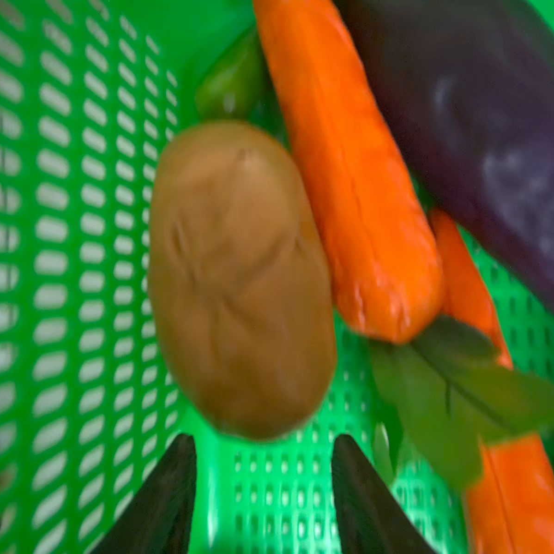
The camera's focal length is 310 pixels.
To guide a person at the camera from the purple aubergine located at (x=533, y=192) to the carrot located at (x=351, y=192), do I say go right or left? left
Drag the purple aubergine located at (x=533, y=192) horizontally toward the nearest side edge of the frame. Which of its sides is at the front, left or right? right
